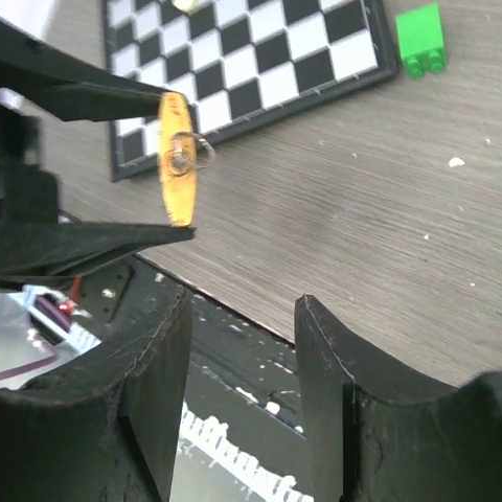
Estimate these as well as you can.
Question: How far across, left or right, is the padlock at pixel [176, 159] from the jaws? Give it in m.
Answer: 0.034 m left

Question: What forward advance puts the fingertips level with the padlock at pixel [176, 159]? Give it in m.
Answer: 0.093 m

